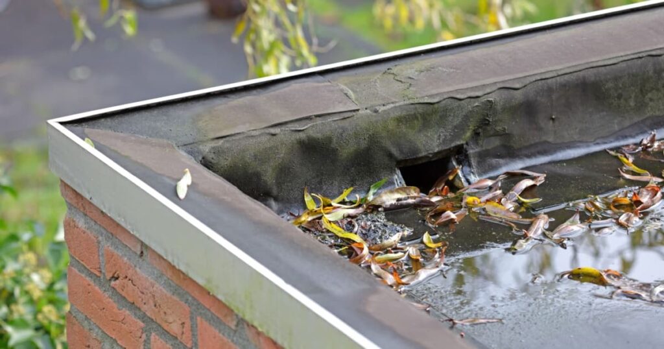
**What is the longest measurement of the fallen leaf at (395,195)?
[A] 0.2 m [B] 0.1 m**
B

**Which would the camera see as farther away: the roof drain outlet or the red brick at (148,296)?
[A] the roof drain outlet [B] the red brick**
A

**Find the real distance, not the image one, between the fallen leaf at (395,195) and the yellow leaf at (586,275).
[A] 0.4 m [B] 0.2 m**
A

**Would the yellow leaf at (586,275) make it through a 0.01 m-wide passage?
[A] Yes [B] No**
B

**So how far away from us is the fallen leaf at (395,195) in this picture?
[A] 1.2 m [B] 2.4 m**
B

